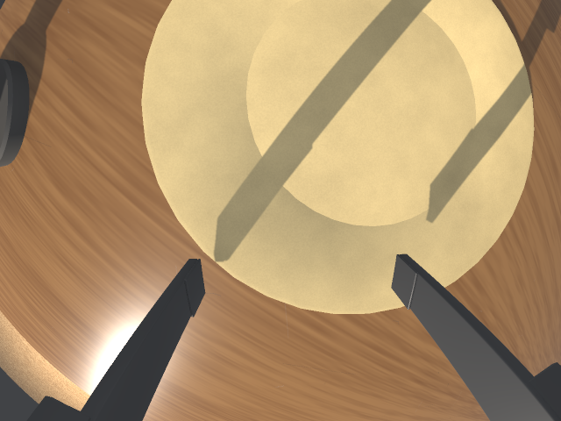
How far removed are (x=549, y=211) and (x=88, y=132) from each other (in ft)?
1.181

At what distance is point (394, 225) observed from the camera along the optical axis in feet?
0.435

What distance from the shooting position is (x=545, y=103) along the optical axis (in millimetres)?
111

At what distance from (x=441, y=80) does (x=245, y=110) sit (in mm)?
110

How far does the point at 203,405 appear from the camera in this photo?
0.188m

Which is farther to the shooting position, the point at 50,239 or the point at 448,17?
the point at 50,239

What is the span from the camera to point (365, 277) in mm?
132

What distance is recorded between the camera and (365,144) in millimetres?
121

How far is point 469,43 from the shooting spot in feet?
0.324

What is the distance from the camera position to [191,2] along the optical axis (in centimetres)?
9.0

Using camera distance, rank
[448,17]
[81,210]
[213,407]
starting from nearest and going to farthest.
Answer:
[448,17], [81,210], [213,407]

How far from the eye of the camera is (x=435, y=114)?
0.116 m

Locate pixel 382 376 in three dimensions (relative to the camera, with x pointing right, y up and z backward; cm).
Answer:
(8.8, -14.4, -17.6)

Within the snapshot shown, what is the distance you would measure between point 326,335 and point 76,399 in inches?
109.95

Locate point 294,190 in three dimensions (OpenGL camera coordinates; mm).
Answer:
(7, 10, -127)

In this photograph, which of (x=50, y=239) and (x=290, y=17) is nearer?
(x=290, y=17)

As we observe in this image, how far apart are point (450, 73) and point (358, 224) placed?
10.5cm

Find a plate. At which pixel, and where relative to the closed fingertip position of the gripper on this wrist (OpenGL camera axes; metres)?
[338,139], offset (0.019, 0.066, -0.003)
